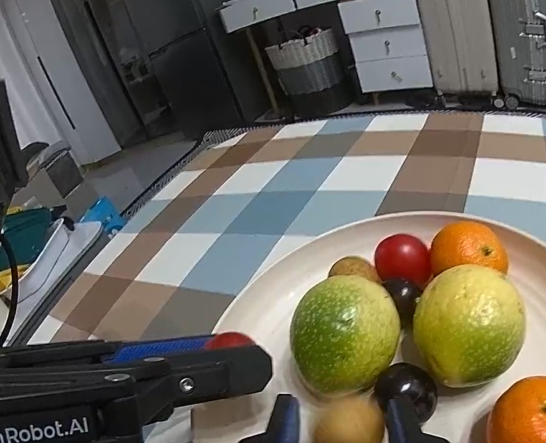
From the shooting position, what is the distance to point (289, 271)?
0.224m

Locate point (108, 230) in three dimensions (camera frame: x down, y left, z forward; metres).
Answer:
(0.005, 0.576, 1.260)

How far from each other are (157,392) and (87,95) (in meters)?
3.259

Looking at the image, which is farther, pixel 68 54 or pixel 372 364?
pixel 68 54

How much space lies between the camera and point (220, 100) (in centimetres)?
214.4

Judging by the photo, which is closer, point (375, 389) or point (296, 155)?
point (375, 389)

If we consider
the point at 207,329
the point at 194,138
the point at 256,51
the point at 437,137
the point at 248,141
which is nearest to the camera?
the point at 207,329

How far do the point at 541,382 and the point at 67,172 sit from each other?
1.987 m

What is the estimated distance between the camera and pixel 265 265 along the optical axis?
274mm

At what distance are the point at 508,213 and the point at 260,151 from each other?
0.312 metres

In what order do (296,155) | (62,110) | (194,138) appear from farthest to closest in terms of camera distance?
(62,110) → (194,138) → (296,155)

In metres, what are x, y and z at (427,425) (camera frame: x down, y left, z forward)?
(0.084, -0.063, 0.133)

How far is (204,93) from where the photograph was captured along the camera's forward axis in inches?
85.22

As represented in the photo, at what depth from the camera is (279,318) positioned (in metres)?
0.212

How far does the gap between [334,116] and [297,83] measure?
10.00 inches

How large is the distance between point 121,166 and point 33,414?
3040mm

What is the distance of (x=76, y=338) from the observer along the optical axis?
299 mm

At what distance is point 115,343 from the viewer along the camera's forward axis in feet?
0.542

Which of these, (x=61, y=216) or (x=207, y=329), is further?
(x=61, y=216)

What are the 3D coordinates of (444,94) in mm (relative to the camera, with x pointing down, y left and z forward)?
(-616, -732, 1559)

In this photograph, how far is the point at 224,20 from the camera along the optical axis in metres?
1.825

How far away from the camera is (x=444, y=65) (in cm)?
147.7

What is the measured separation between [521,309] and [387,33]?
5.583 ft
